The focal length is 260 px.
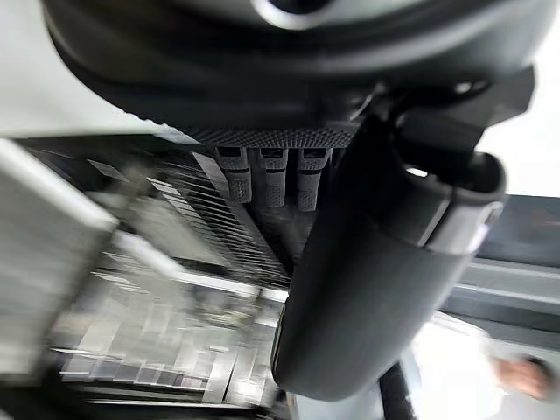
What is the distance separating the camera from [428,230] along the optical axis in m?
0.044

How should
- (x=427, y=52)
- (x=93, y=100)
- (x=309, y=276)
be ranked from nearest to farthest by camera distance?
1. (x=427, y=52)
2. (x=309, y=276)
3. (x=93, y=100)

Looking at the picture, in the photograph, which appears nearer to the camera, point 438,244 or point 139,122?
point 438,244

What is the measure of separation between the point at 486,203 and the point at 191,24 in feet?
0.173

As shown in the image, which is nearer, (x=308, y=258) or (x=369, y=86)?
(x=369, y=86)

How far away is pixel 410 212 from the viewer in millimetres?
44

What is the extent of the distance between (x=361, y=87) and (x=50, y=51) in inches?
14.29

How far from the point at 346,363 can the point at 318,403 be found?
19.6 centimetres

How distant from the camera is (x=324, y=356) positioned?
69 mm

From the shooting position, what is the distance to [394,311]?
0.186ft

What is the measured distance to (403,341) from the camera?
6.4 centimetres

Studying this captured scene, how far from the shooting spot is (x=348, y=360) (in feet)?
0.226

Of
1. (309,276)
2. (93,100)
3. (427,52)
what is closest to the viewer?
(427,52)

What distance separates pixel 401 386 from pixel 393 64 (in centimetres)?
21.1

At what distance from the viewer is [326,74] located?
0.042m

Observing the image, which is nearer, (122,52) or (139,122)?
(122,52)

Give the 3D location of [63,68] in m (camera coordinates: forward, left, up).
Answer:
(0.272, 0.242, 0.164)

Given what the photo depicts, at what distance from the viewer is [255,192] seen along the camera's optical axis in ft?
0.454

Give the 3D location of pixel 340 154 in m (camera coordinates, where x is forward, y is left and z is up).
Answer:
(0.113, -0.021, 0.030)

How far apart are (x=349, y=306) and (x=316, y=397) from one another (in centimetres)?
4.7

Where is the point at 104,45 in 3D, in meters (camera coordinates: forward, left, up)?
(0.042, 0.031, 0.029)

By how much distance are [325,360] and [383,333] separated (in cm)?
1.9

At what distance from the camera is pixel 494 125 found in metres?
0.046
